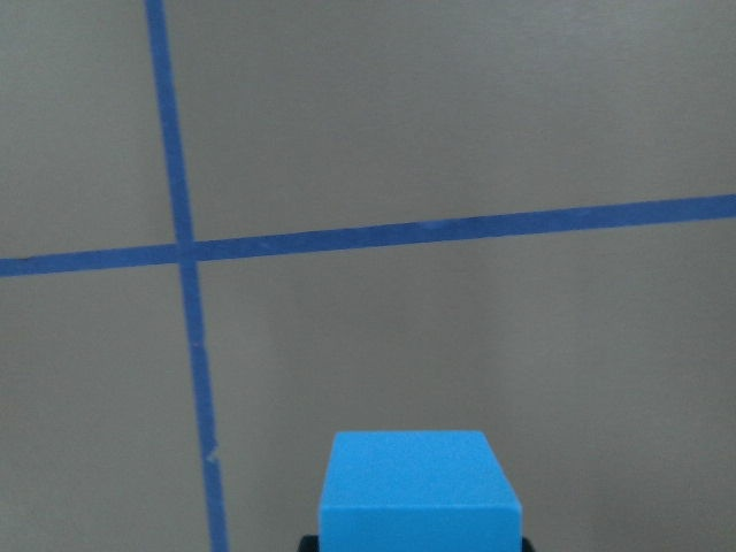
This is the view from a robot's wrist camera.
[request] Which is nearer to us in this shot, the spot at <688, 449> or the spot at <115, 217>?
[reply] the spot at <688, 449>
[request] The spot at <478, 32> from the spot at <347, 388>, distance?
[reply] 0.178 meters
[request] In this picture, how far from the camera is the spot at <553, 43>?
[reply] 0.237 meters
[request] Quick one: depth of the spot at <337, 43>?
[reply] 0.253 meters
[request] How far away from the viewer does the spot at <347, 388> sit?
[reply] 0.261 meters
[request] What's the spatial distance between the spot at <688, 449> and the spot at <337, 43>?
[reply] 0.247 meters
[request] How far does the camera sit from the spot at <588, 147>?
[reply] 0.237 meters
